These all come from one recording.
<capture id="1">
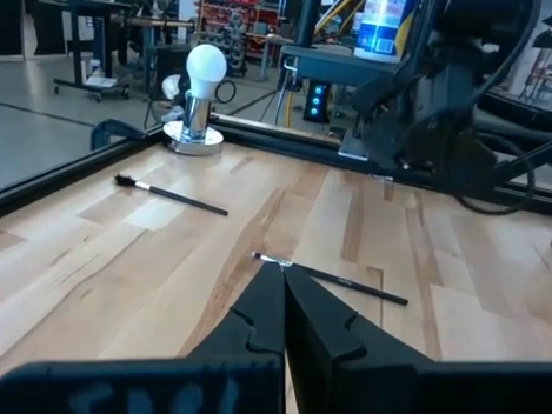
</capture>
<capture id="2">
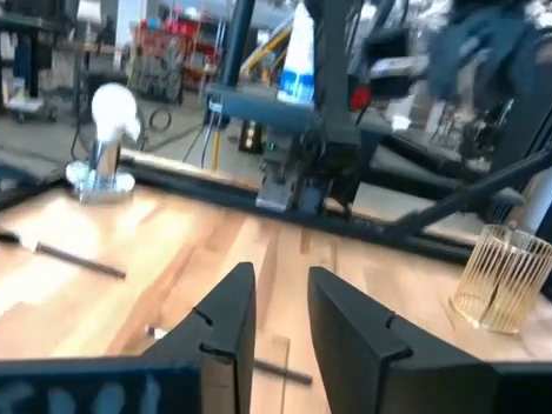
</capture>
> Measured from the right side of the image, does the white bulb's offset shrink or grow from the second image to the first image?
shrink
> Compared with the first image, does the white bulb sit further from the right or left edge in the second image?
right
